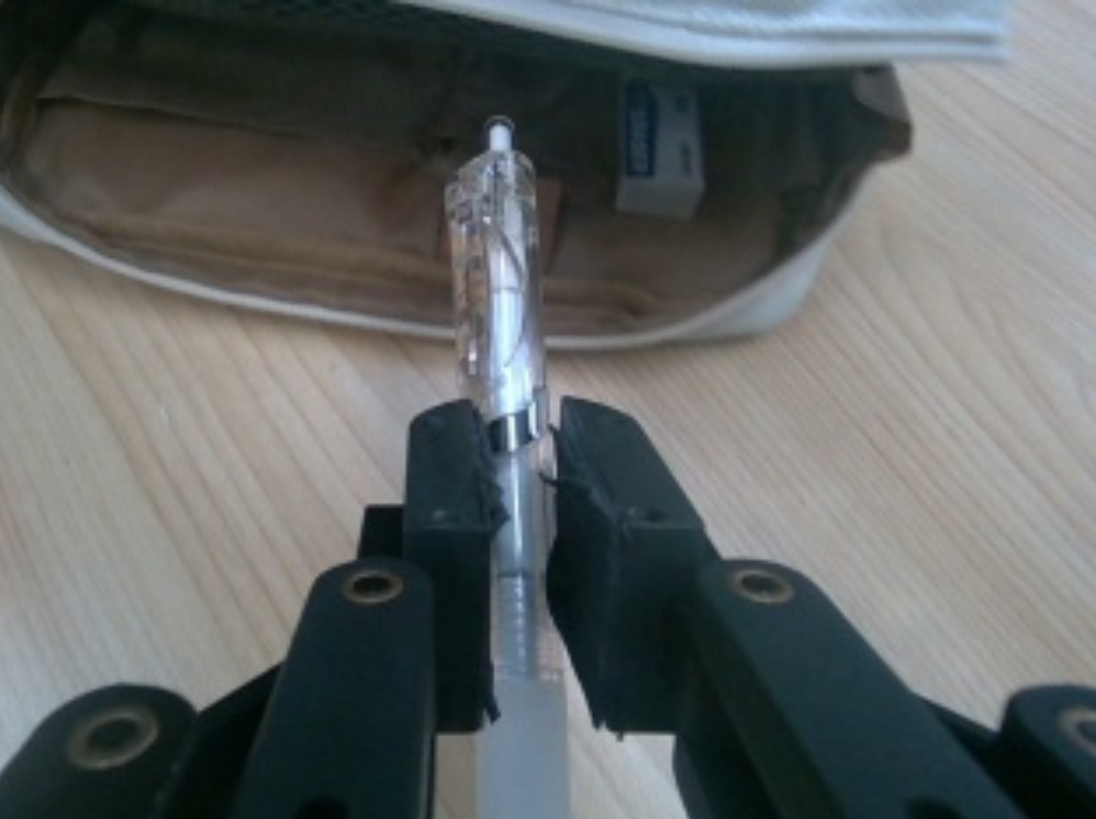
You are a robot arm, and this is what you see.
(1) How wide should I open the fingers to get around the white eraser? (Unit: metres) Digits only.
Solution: 0.017
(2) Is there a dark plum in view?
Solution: no
